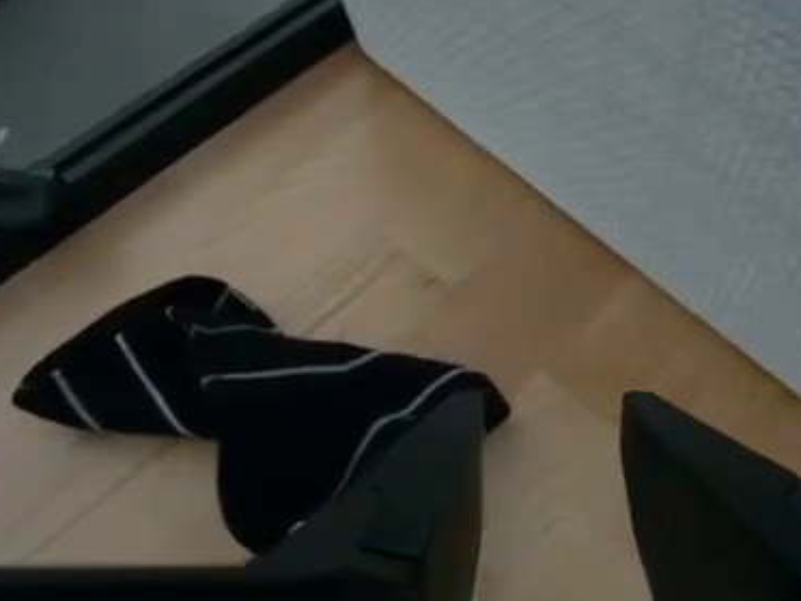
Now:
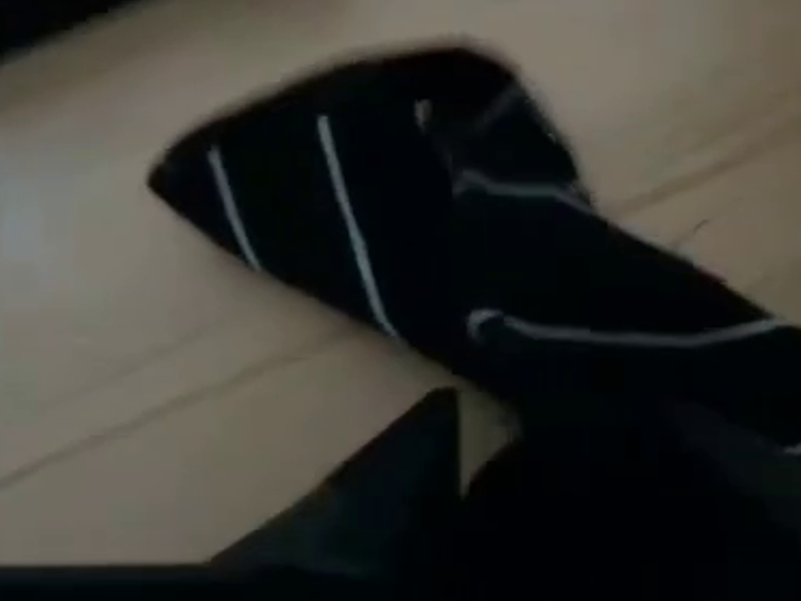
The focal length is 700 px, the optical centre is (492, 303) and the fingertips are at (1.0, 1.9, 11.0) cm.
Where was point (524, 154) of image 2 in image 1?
[234, 325]
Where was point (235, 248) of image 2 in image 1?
[81, 424]
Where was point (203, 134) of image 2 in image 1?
[45, 362]
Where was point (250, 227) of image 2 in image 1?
[89, 407]
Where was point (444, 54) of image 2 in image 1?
[181, 281]
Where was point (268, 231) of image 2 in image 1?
[100, 406]
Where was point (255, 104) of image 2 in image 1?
[74, 343]
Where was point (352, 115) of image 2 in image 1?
[134, 326]
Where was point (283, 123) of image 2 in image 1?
[94, 349]
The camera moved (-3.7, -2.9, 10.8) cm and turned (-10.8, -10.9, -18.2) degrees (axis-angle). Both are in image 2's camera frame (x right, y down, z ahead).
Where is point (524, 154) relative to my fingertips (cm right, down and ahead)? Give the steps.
Match in image 1: (234, 325)
Lens distortion: small
Without the rotation = (234, 325) rotated by (10.8, 10.9, 18.2) degrees = (398, 137)
Disparity in x = 398 - 524 = -126 px
Pixels from centre = 398 - 492 = -94 px
Depth = (focal length × move right - pixels from centre × move ahead) / disparity = (700 × (-3.7) - (-94) × 10.8) / (-126) = (-2590 - (-1015.2)) / (-126) = -1574.8 / (-126) = 12.5 cm
Right of the camera = (x - centre x) × depth / focal length = (524 - 492) × 12.5 / 700 = 0.6 cm
Down from the camera = (y - centre y) × depth / focal length = (154 - 303) × 12.5 / 700 = -2.7 cm
From the fingertips = (right, down, depth) - fingertips = (0.6, -2.7, 12.5) - (1.0, 1.9, 11.0) = (-0.4, -4.6, 1.5) cm
Would closing now pinch that exact spot? no
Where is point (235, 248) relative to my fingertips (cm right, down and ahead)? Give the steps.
Match in image 1: (81, 424)
Lens distortion: small
Without the rotation = (81, 424) rotated by (10.8, 10.9, 18.2) degrees = (246, 185)
Disparity in y = 185 - 248 = -63 px
Pixels from centre = 185 - 303 = -118 px
Depth = (focal length × move down - pixels from centre × move ahead) / disparity = (700 × (-2.9) - (-118) × 10.8) / (-63) = (-2030 - (-1274.4)) / (-63) = -755.6 / (-63) = 12.0 cm
Right of the camera = (x - centre x) × depth / focal length = (235 - 492) × 12.0 / 700 = -4.4 cm
Down from the camera = (y - centre y) × depth / focal length = (248 - 303) × 12.0 / 700 = -0.9 cm
From the fingertips = (right, down, depth) - fingertips = (-4.4, -0.9, 12.0) - (1.0, 1.9, 11.0) = (-5.4, -2.8, 1.0) cm
Would closing now pinch that exact spot? no
